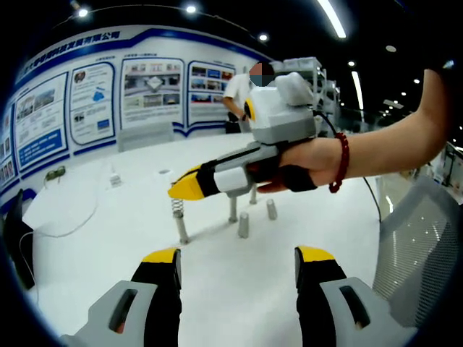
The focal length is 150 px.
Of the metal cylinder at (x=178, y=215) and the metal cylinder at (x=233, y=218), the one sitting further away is the metal cylinder at (x=233, y=218).
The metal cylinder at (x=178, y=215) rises 5.7 centimetres from the tabletop.
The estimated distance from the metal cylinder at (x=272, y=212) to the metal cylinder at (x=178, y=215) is 17.2 centimetres.
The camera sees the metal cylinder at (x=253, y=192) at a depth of 31.4 centimetres.
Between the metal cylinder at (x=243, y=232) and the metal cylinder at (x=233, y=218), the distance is 3.7 centimetres.
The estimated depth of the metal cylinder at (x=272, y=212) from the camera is 28.0 centimetres.
